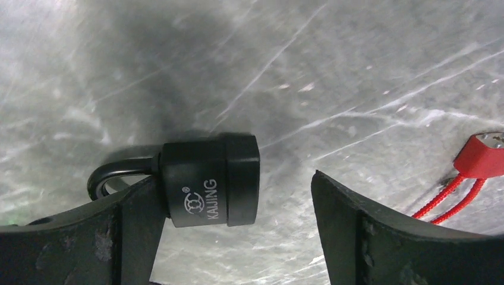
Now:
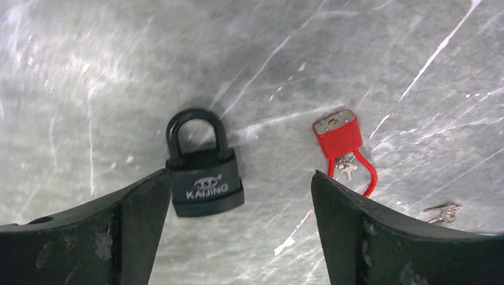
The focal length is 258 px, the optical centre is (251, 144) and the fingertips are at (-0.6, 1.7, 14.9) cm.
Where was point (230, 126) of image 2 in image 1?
[424, 100]
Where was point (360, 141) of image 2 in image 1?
[497, 173]
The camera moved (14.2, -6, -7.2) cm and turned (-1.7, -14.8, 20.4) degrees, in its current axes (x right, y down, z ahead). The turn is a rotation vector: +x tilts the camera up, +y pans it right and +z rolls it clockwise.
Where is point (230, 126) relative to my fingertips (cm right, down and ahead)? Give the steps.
Same point in image 1: (424, 100)
Lens distortion: small
Corrected for the turn = (424, 100) rotated by (1.7, 14.8, -20.4) degrees = (507, -5)
Shift in x = 507 - 230 = 277 px
Pixels from centre = 507 - 251 = 256 px
Depth = (focal length * move right - pixels from centre * move ahead) / shift = (258 * 14.2 - 256 * (-7.2)) / 277 = (3663.6 - (-1843.2)) / 277 = 5506.8 / 277 = 19.9 cm
Right of the camera = (x - centre x) * depth / focal length = (230 - 251) * 19.9 / 258 = -1.6 cm
Down from the camera = (y - centre y) * depth / focal length = (126 - 144) * 19.9 / 258 = -1.4 cm
Offset = (right, down, depth) - fingertips = (-1.6, -1.4, 19.9) - (-0.6, 1.7, 14.9) = (-1.0, -3.1, 5.0) cm
Between the fingers? no
